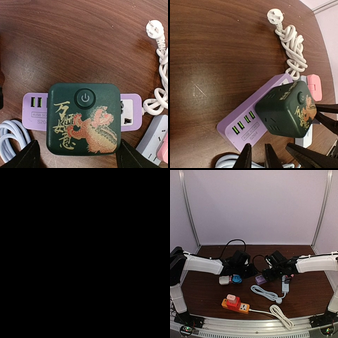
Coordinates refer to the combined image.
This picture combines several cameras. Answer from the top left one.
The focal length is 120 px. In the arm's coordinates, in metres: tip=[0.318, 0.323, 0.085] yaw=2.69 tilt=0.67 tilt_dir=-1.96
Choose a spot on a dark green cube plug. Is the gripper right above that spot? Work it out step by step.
Dark green cube plug: pixel (83, 117)
Where the gripper would land: (77, 146)
Offset right in the image ~ 0.005 m
Offset up in the image ~ 0.026 m
Image right, in the arm's axes = (cos(yaw), sin(yaw)) = (cos(2.69), sin(2.69)) = (-0.900, 0.436)
Image up, in the arm's axes = (-sin(yaw), cos(yaw)) = (-0.436, -0.900)
Move = offset right * image right + offset up * image up = 0.005 * (-0.900, 0.436) + 0.026 * (-0.436, -0.900) = (-0.016, -0.021) m
New position = tip + move = (0.318, 0.323) + (-0.016, -0.021) = (0.302, 0.302) m
Distance to move = sqrt((-0.016)**2 + (-0.021)**2) = 0.026 m
Lined up (within 0.02 m)? 0.026 >= 0.02, so no
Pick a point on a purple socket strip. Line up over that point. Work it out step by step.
Purple socket strip: pixel (34, 110)
Where the gripper would land: (77, 146)
Offset right in the image ~ -0.057 m
Offset up in the image ~ 0.032 m
Image right, in the arm's axes = (cos(yaw), sin(yaw)) = (cos(2.69), sin(2.69)) = (-0.900, 0.436)
Image up, in the arm's axes = (-sin(yaw), cos(yaw)) = (-0.436, -0.900)
Move = offset right * image right + offset up * image up = -0.057 * (-0.900, 0.436) + 0.032 * (-0.436, -0.900) = (0.037, -0.054) m
New position = tip + move = (0.318, 0.323) + (0.037, -0.054) = (0.355, 0.269) m
Distance to move = sqrt(0.037**2 + (-0.054)**2) = 0.065 m
Lined up to begin with (within 0.02 m)? 0.065 >= 0.02, so no
